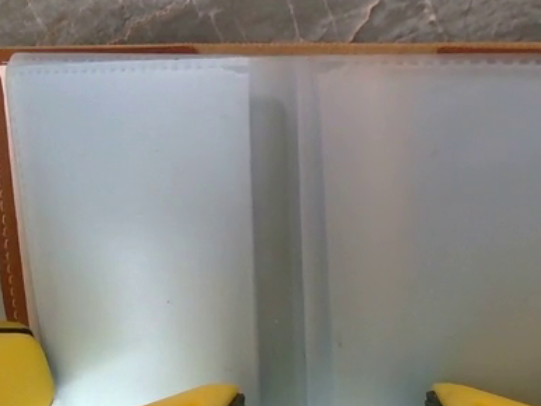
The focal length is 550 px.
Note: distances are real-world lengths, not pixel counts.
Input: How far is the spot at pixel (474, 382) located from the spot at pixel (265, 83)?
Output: About 59 mm.
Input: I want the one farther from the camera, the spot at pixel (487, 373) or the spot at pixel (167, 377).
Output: The spot at pixel (167, 377) is farther.
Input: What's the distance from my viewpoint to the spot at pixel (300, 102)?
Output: Maybe 87 mm.
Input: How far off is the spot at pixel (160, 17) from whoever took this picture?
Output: Roughly 106 mm from the viewpoint.
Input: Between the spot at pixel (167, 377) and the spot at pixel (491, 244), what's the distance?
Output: I get 69 mm.
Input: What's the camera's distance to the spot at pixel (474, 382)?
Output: Around 85 mm.
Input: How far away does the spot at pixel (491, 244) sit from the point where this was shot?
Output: The spot at pixel (491, 244) sits about 79 mm away.
